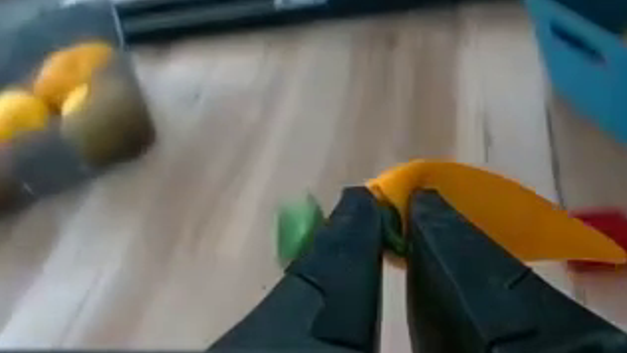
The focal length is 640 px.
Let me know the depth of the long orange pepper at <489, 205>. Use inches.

4.5

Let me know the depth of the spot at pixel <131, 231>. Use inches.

16.6

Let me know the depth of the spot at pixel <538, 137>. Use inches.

15.1

